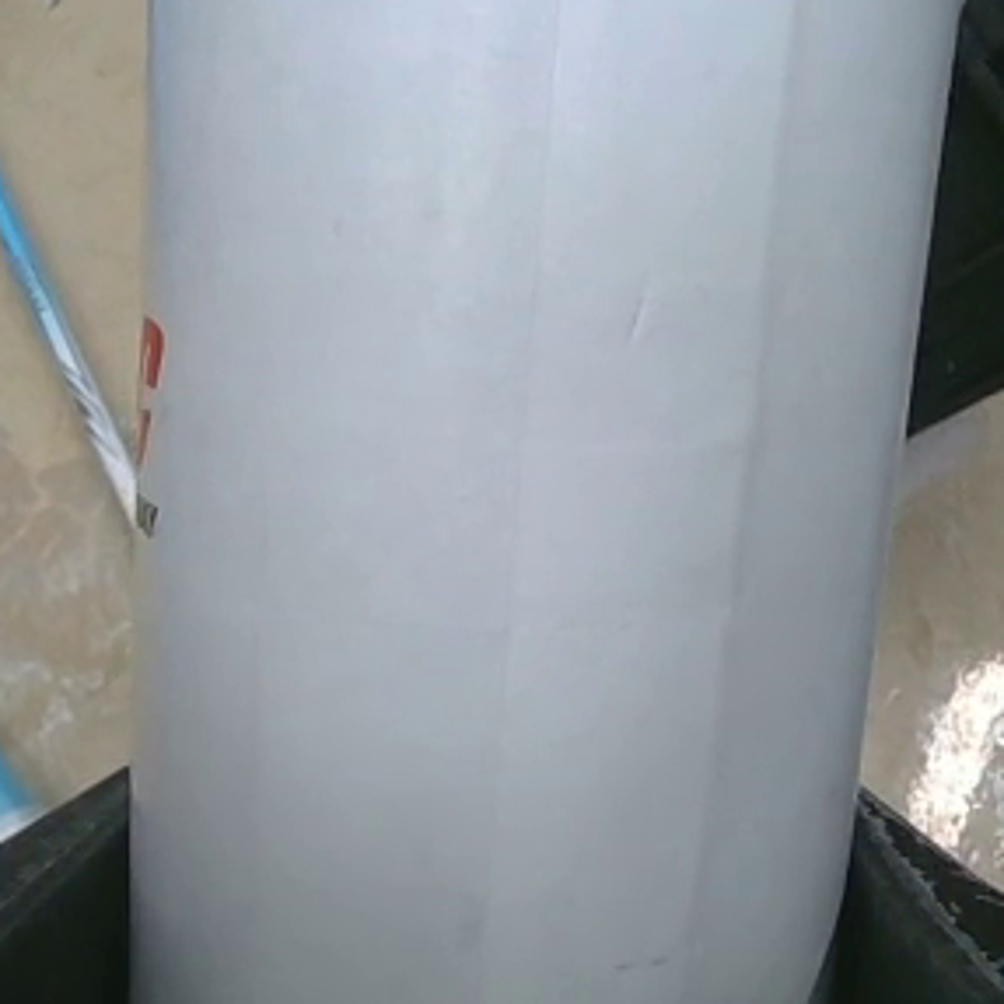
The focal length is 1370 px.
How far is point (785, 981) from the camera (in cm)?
10.4
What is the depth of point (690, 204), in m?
0.088
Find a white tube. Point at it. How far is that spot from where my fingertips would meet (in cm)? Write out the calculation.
Where the fingertips would meet: pixel (489, 800), depth ≈ 14.8 cm
White tube: pixel (547, 124), depth ≈ 8.5 cm
Forward = object depth - fingertip depth = 8.5 - 14.8 = -6.3 cm
Right of the fingertips ≈ 0.7 cm
Down from the fingertips ≈ -5.3 cm
Distance = √(forward² + right² + down²) = √((-6.3)² + 0.7² + (-5.3)²) = 8.3 cm
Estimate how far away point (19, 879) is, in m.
0.106
